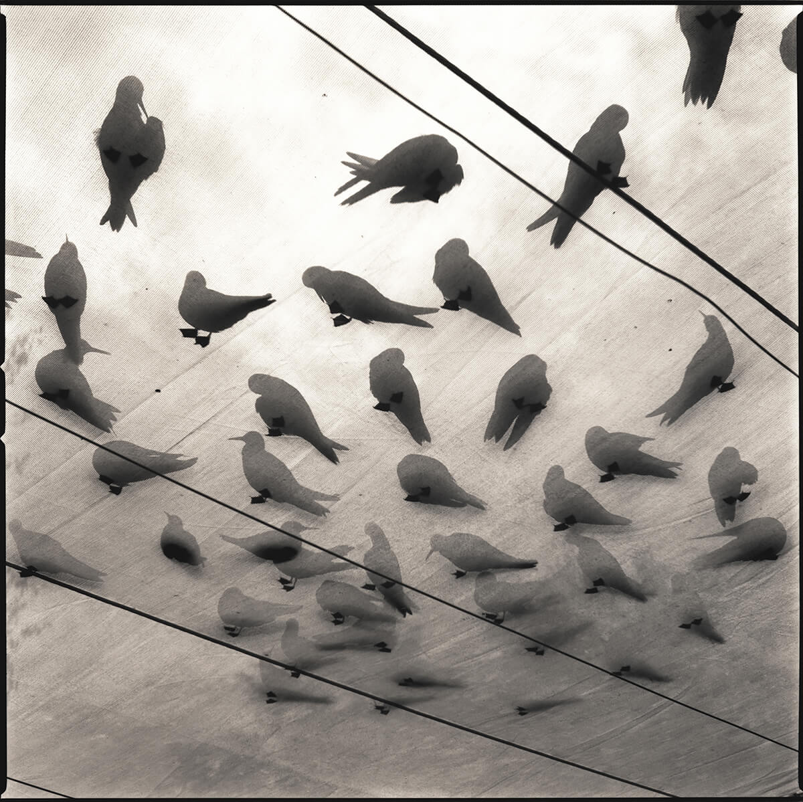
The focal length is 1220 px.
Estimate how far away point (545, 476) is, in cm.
258.7
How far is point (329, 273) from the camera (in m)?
2.454
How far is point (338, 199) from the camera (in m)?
2.421
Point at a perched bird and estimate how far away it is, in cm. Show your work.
Pixel: (128, 149)
Edges: (119, 229), (135, 77)
Size in the image = √((135 − 119)² + (229 − 77)²) = 153 px
Real size ≈ 30.0 cm
Distance = focal length × real size / size in the image = 1220 × 30.0 / 153 = 239.2 cm
